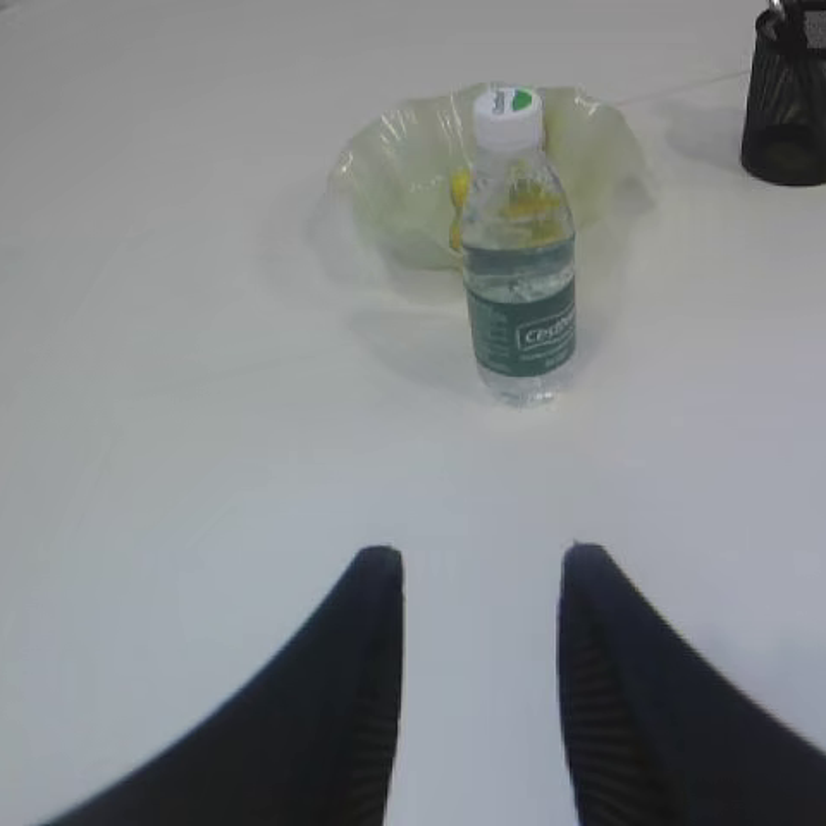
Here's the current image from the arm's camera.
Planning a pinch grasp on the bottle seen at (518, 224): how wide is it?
50 millimeters
